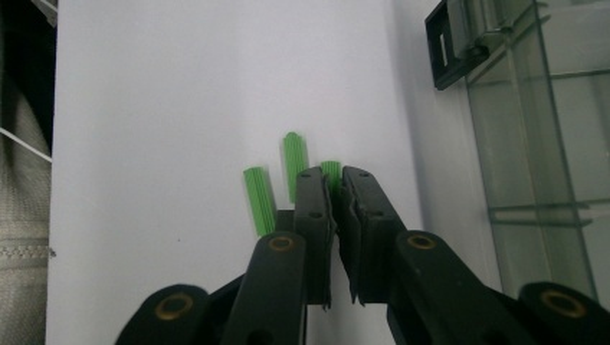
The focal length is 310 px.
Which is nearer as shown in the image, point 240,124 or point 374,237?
point 374,237

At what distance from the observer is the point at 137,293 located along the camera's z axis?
0.11 metres

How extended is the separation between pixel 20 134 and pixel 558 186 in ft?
0.81

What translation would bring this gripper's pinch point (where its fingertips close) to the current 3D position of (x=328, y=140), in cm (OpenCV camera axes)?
(0.0, -1.8, 0.4)

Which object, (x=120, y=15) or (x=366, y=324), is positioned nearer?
(x=366, y=324)

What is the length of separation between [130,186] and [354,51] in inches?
3.93

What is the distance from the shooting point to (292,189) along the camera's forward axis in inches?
4.45

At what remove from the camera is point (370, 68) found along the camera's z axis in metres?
0.12

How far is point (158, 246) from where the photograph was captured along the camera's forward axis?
0.11 metres

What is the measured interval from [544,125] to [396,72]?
0.187 feet

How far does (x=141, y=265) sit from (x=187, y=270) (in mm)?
17

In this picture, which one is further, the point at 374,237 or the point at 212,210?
the point at 212,210

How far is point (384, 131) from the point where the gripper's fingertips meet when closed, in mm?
30

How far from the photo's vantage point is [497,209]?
105 millimetres

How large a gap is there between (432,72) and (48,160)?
0.20 metres

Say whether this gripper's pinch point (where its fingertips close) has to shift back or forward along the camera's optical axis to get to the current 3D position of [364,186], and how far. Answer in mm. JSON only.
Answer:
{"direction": "back", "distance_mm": 29}

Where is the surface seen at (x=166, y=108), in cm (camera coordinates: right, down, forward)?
(-5.4, -2.5, 12.1)

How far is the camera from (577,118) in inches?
4.37

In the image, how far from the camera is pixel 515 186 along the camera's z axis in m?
0.11

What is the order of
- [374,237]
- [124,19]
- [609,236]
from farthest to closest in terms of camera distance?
1. [124,19]
2. [609,236]
3. [374,237]

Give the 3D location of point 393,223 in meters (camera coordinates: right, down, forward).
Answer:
(0.020, 0.012, 0.070)

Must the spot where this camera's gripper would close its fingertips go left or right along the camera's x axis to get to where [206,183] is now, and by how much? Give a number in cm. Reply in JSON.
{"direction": "left", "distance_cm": 4.5}

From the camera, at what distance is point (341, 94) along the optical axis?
11.8 cm

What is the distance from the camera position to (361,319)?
0.11 m

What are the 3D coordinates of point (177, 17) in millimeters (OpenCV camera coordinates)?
(-51, -62, 126)

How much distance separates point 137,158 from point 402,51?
109 millimetres

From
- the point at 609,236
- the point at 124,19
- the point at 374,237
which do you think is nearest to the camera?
the point at 374,237
